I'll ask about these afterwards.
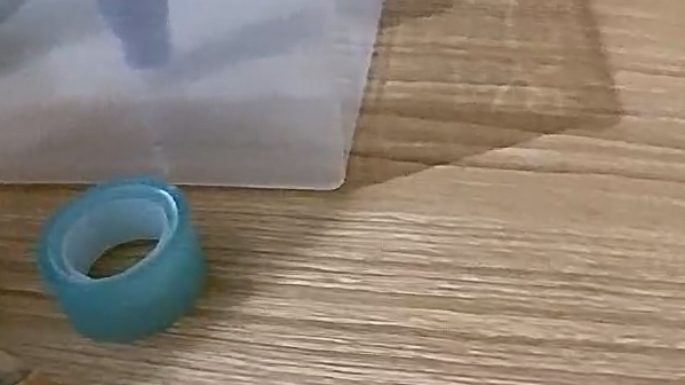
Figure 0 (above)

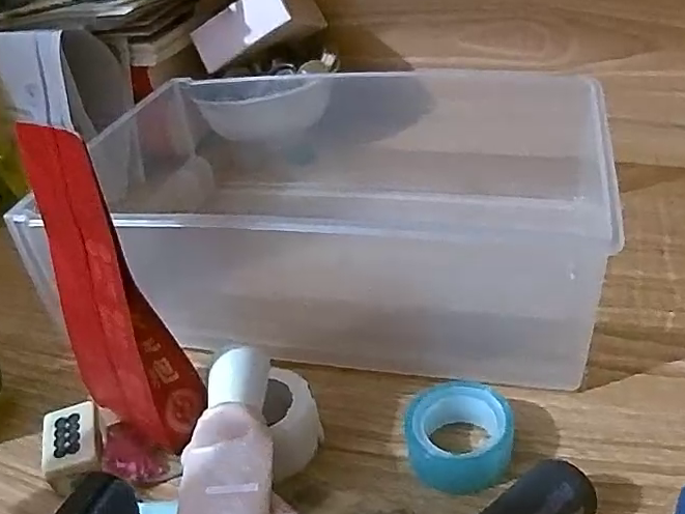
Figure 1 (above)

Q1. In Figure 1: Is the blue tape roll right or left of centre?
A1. right

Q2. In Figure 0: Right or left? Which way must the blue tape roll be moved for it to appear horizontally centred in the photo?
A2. right

